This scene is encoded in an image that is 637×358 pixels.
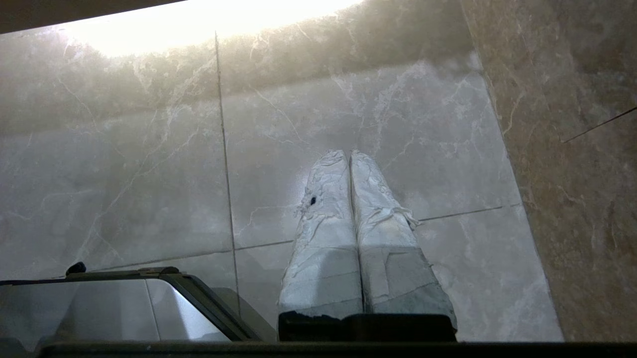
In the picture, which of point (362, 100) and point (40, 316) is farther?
point (362, 100)

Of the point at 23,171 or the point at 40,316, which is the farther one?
the point at 23,171

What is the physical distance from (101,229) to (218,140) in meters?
0.30

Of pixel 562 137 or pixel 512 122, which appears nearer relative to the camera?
pixel 562 137

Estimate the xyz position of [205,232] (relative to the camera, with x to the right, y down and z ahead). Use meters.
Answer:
(-0.228, 0.107, 0.636)

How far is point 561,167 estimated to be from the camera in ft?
1.64

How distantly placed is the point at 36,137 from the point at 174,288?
0.61m

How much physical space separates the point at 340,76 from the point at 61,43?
26.63 inches

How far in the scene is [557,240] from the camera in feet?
1.78

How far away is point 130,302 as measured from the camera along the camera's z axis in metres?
0.37

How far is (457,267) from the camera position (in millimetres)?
590

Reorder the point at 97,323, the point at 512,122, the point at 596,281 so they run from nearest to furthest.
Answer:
1. the point at 97,323
2. the point at 596,281
3. the point at 512,122

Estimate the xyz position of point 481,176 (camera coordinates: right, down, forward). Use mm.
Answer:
(318, -5, 625)

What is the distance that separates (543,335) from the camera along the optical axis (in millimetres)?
559

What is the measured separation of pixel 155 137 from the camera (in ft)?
2.27

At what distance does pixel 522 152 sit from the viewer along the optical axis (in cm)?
58.4

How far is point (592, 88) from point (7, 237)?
106.7 centimetres

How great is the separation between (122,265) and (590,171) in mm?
822

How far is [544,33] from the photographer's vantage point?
1.594 feet

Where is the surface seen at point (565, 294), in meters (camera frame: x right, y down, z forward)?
(0.430, 0.202, 0.551)

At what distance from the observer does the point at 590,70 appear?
1.379 feet

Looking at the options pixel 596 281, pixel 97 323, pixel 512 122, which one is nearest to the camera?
pixel 97 323

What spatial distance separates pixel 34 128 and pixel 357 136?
0.72 m
